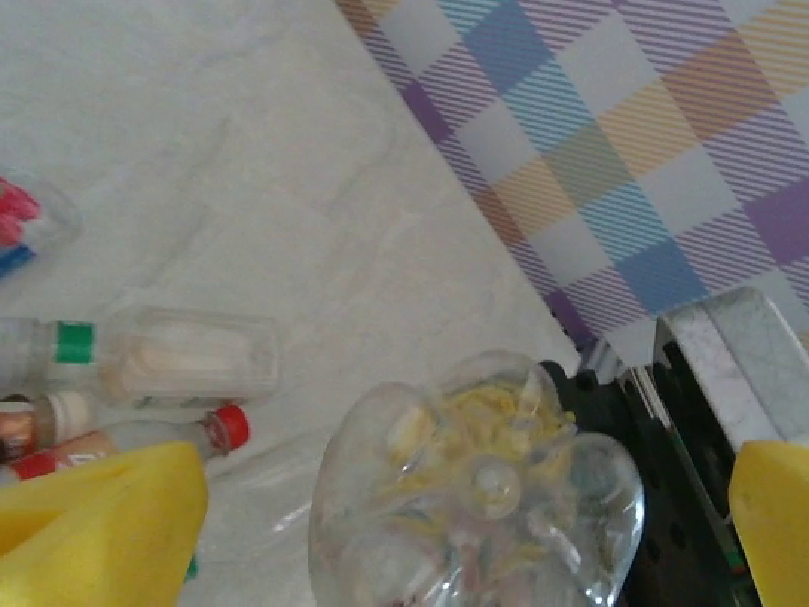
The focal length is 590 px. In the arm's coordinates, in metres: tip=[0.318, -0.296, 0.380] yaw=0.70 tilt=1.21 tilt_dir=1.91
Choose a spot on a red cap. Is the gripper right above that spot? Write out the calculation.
Red cap: pixel (235, 420)
Going straight down, the gripper lands at: (9, 605)
Gap right in the picture ≈ 0.081 m
Gap up in the picture ≈ 0.107 m
Picture right, in the arm's axes = (cos(yaw), sin(yaw)) = (cos(0.70), sin(0.70)) = (0.765, 0.644)
Picture up, in the arm's axes = (-sin(yaw), cos(yaw)) = (-0.644, 0.765)
Move = gap right · picture right + gap up · picture up = 0.081 · (0.765, 0.644) + 0.107 · (-0.644, 0.765) = (-0.007, 0.134) m
Target = tip + move = (0.318, -0.296) + (-0.007, 0.134) = (0.311, -0.162) m
Distance to move = √((-0.007)² + 0.134²) = 0.134 m
Lined up (within 0.02 m)? 0.134 ≥ 0.02, so no
